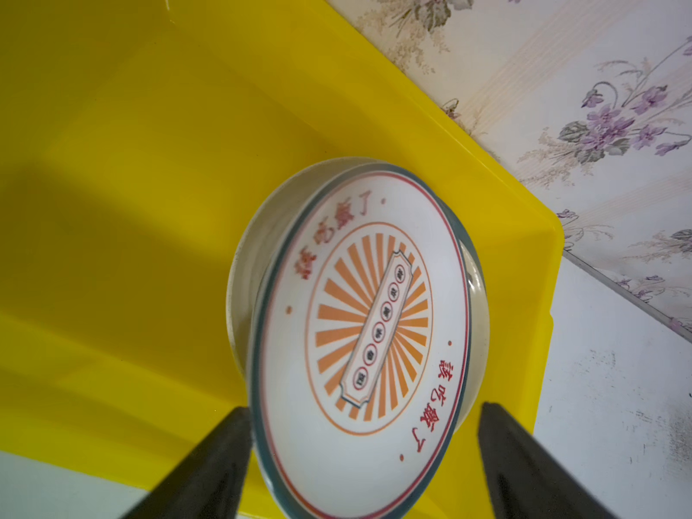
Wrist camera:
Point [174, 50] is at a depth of 9.1 inches.
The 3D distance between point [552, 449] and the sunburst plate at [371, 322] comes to 13.3 inches.
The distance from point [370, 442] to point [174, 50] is 11.4 inches.
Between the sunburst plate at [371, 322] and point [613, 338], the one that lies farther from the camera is point [613, 338].
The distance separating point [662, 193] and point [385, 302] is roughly 14.4 inches.
